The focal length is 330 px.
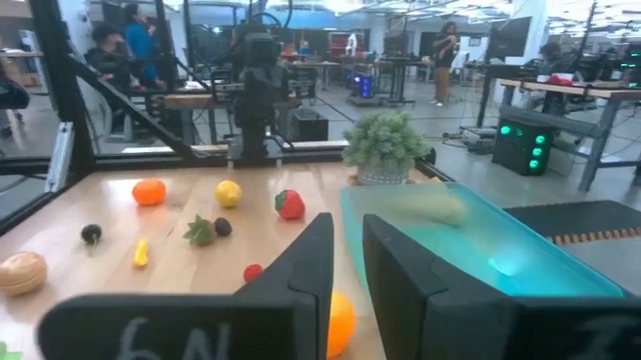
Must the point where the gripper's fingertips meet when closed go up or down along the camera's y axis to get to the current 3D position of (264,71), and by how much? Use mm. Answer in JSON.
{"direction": "up", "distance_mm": 203}

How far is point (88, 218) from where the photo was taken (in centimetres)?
49.9

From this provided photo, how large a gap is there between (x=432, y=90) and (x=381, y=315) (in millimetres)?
5436

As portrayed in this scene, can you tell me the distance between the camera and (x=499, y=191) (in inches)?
115.99

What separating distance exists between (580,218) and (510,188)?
644 mm

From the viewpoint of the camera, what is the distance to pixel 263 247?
437 millimetres

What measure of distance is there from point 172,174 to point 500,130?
3.808m

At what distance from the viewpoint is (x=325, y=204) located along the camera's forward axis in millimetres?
564

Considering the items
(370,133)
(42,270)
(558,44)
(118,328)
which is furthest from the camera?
(558,44)

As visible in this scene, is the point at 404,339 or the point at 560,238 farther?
the point at 560,238

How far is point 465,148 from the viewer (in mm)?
4240

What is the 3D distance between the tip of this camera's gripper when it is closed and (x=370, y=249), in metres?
0.016

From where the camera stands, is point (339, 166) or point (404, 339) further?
point (339, 166)

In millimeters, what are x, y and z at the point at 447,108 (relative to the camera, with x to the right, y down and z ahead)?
(1970, -1084, 5000)

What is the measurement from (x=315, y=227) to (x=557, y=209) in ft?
10.384

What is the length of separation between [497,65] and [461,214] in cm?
412.7

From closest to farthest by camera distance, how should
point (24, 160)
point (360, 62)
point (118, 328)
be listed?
point (118, 328), point (24, 160), point (360, 62)

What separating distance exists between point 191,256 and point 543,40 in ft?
15.590

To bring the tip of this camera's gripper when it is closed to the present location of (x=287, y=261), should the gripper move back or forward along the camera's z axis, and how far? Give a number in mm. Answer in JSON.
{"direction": "back", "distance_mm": 38}

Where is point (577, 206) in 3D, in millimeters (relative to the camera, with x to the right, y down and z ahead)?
(2138, 234, 2662)

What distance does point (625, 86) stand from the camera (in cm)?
295.9

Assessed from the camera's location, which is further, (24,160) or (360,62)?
(360,62)

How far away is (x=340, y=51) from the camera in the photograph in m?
4.913

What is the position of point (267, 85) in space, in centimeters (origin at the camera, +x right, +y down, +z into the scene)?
(-8.7, -15.6, 54.2)

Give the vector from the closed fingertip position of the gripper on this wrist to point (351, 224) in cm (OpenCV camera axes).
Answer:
(3.0, 4.1, 31.1)

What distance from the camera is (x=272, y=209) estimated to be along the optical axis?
1.784 feet

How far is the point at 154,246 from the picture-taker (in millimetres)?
432
